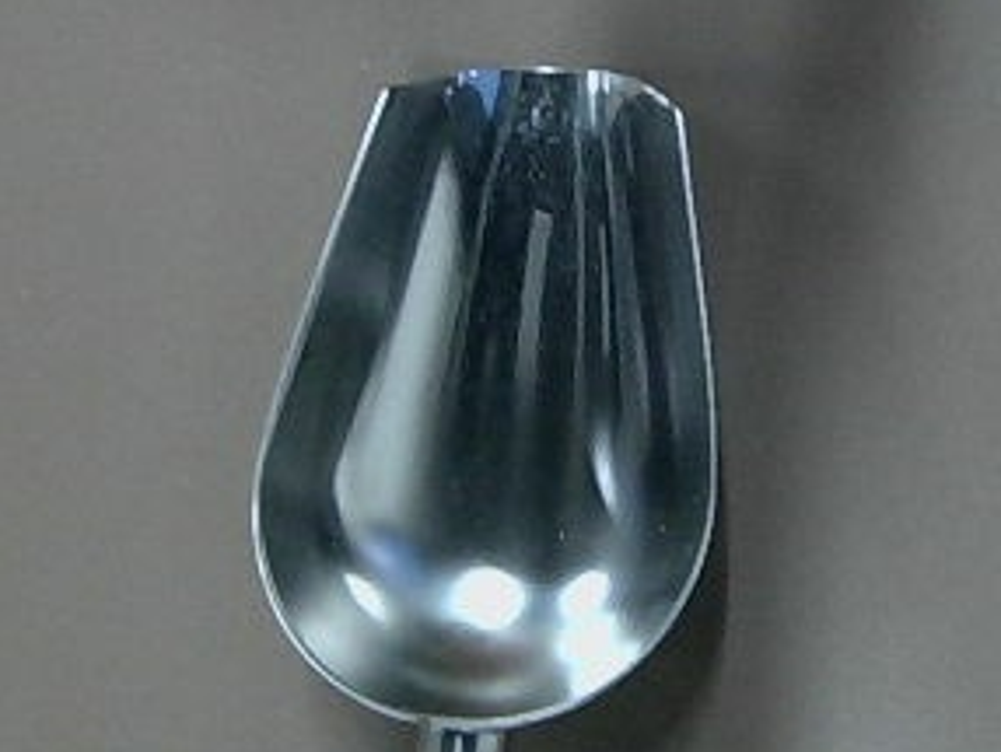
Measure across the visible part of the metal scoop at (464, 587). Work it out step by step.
True span ≈ 8.7 cm
Edge pixels: (267, 587), (691, 587)
Span in the image = 691 - 267 = 424 px
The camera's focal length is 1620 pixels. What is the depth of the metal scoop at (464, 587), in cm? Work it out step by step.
Depth = focal length × true span / span in the image = 1620 × 8.7 / 424 = 33.2 cm
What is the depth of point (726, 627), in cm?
36.6
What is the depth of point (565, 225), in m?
0.36
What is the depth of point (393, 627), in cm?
33.2
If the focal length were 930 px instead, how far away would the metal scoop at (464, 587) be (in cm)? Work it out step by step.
Depth = focal length × true span / span in the image = 930 × 8.7 / 424 = 19.1 cm
